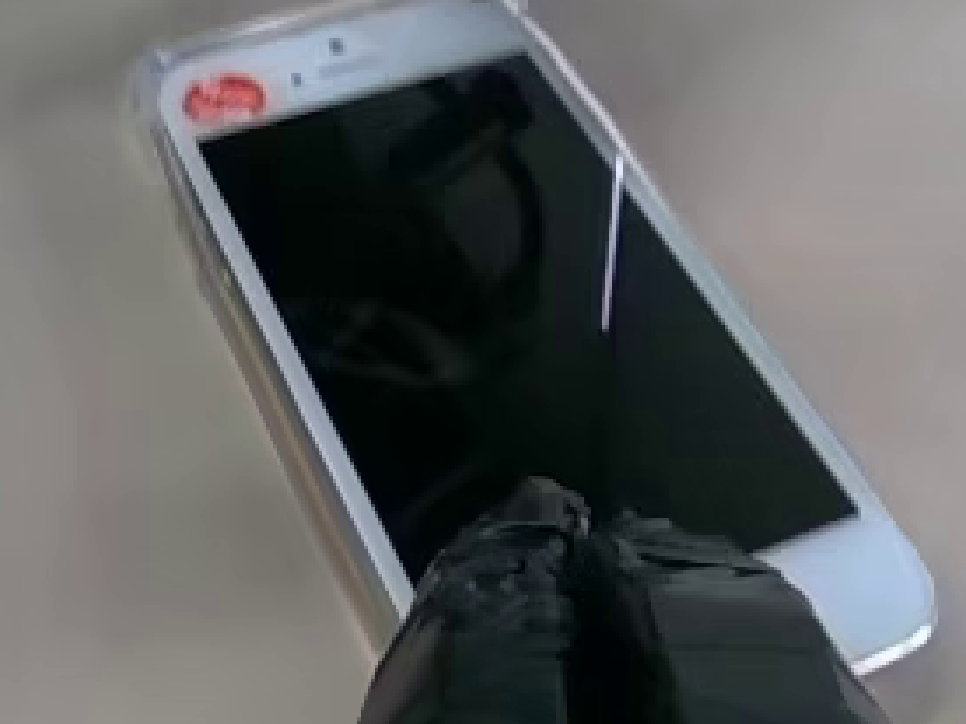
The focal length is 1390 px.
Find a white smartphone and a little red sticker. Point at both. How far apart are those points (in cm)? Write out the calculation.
White smartphone: at (463, 229), depth ~ 18.3 cm
Little red sticker: at (222, 99), depth ~ 19.4 cm
Gap in the image plane ~ 3.9 cm
Depth gap = 19.4 - 18.3 = 1.1 cm
Distance = sqrt(gap in the image plane**2 + depth gap**2) = sqrt(3.9**2 + 1.1**2) = 4.1 cm
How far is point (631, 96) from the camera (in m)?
0.195
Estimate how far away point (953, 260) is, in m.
0.181
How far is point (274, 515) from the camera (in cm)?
16.6
